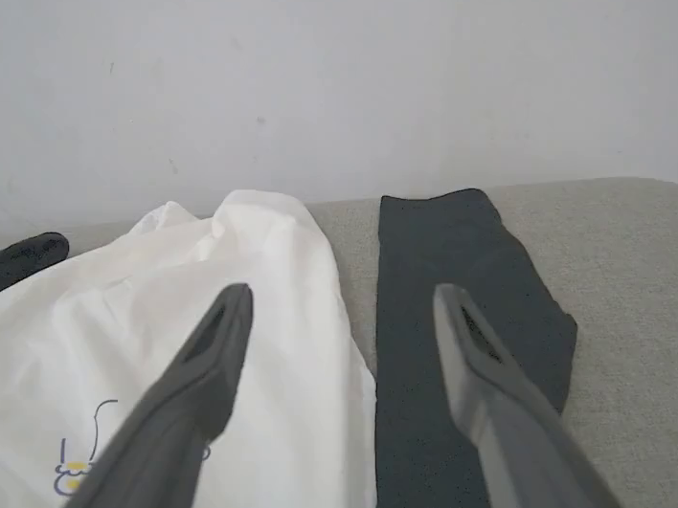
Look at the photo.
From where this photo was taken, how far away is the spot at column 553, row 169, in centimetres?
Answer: Its depth is about 59.4 cm.
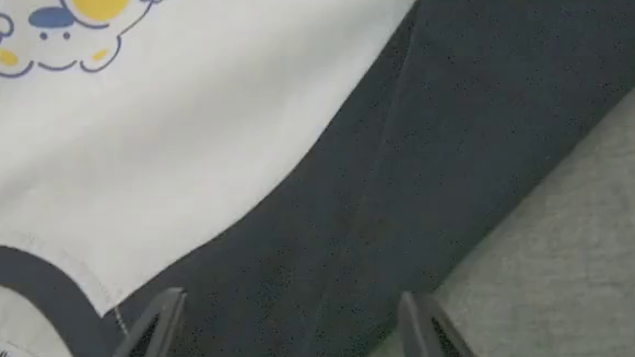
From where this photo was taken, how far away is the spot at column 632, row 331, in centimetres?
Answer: Its depth is about 11.8 cm.
